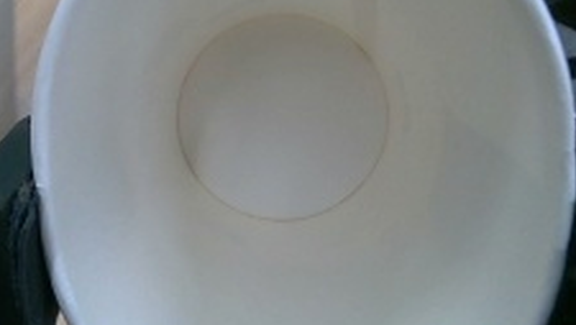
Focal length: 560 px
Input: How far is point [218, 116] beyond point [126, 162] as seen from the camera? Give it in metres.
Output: about 0.031 m
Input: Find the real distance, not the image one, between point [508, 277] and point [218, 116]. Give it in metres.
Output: about 0.067 m
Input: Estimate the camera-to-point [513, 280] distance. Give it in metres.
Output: about 0.076 m
